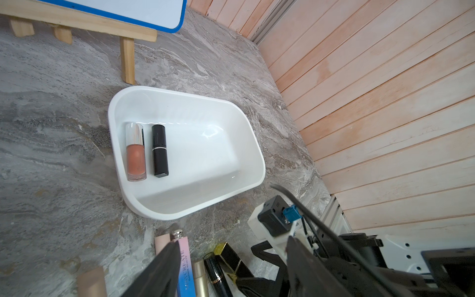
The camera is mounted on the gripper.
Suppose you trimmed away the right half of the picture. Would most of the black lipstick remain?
Yes.
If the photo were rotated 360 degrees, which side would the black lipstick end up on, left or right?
Left.
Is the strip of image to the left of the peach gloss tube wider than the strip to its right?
No.
